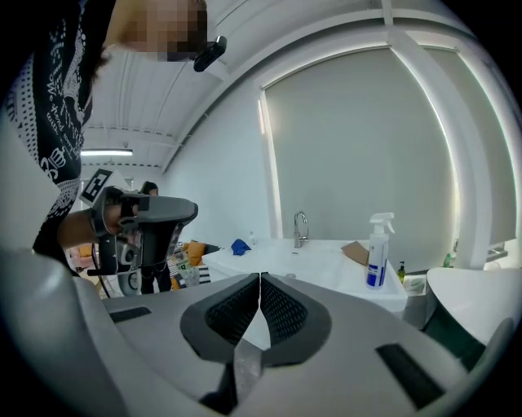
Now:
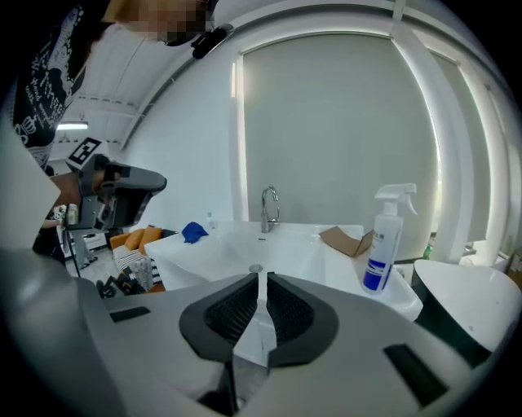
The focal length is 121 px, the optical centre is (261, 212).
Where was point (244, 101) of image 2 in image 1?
[271, 132]
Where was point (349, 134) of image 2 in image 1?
[365, 158]
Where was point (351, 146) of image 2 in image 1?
[368, 168]
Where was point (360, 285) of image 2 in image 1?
[365, 284]
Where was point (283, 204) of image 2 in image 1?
[312, 223]
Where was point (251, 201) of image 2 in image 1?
[284, 221]
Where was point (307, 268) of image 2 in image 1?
[329, 273]
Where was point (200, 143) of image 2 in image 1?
[239, 174]
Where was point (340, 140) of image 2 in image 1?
[357, 164]
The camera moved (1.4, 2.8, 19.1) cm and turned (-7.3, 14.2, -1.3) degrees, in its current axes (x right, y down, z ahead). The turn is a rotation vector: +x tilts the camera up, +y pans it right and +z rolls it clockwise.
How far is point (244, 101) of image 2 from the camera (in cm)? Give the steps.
Same point in image 1: (271, 132)
Lens distortion: too large to triangulate
Depth by eye ≈ 82.8 cm
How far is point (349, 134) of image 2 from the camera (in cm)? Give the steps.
Same point in image 1: (365, 158)
Lens distortion: too large to triangulate
Depth by eye ≈ 60.1 cm
